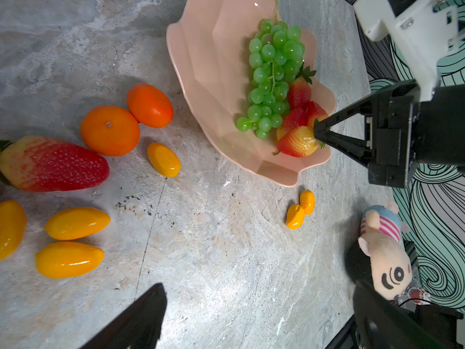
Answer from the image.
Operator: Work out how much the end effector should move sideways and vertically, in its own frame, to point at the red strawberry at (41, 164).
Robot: left by 15.6 centimetres, up by 3.3 centimetres
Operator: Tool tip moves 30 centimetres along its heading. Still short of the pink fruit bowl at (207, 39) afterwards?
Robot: no
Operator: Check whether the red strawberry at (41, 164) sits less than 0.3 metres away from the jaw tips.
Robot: yes
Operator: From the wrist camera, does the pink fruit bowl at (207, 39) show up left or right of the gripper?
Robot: left
